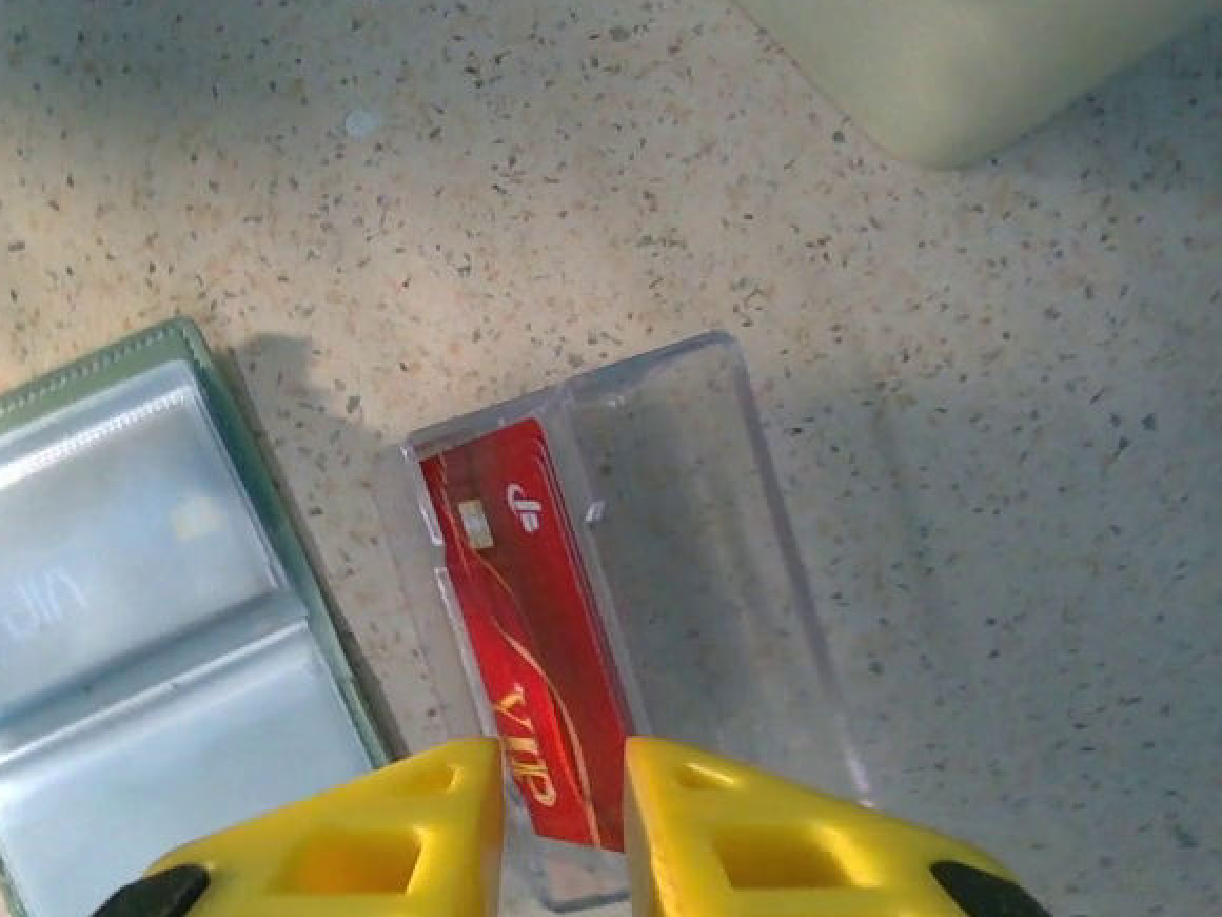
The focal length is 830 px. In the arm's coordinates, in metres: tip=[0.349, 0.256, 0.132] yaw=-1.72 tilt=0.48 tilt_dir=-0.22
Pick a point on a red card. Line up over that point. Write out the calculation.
Red card: pixel (517, 612)
Where the gripper would land: (547, 645)
Offset right in the picture ≈ -0.007 m
Offset up in the picture ≈ 0.006 m
Picture right, in the arm's axes = (cos(yaw), sin(yaw)) = (cos(-1.72), sin(-1.72)) = (-0.149, -0.989)
Picture up, in the arm's axes = (-sin(yaw), cos(yaw)) = (0.989, -0.149)
Move = offset right × picture right + offset up × picture up = -0.007 × (-0.149, -0.989) + 0.006 × (0.989, -0.149) = (0.007, 0.006) m
New position = tip + move = (0.349, 0.256) + (0.007, 0.006) = (0.356, 0.262) m
Length of the move = √(0.007² + 0.006²) = 0.009 m
Lined up before moving (within 0.02 m)? 0.009 < 0.02, so yes
